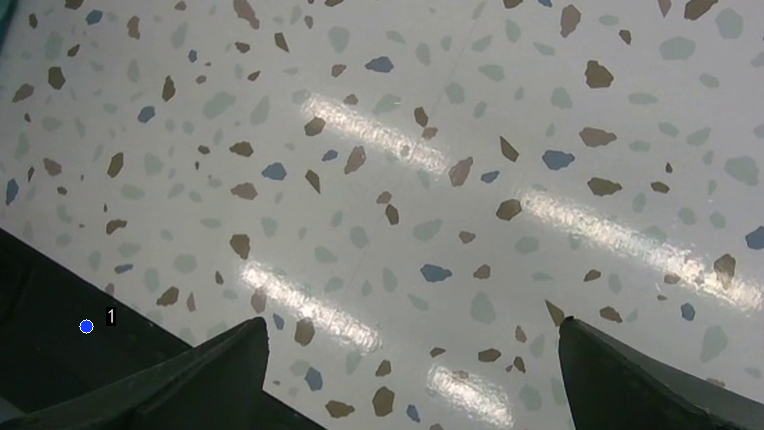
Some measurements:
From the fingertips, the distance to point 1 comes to 33.6 cm.
